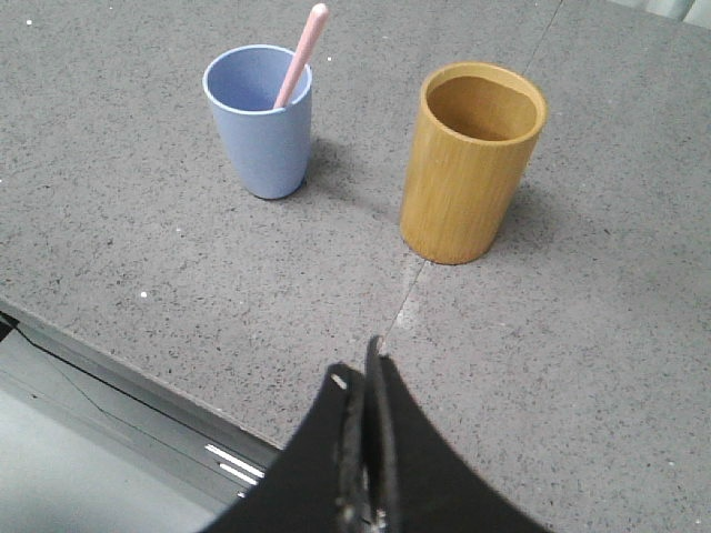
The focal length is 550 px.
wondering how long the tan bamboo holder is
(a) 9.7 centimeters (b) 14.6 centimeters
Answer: b
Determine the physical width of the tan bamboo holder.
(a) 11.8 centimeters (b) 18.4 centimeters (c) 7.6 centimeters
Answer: c
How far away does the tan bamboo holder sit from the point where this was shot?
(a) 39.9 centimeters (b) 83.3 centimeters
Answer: a
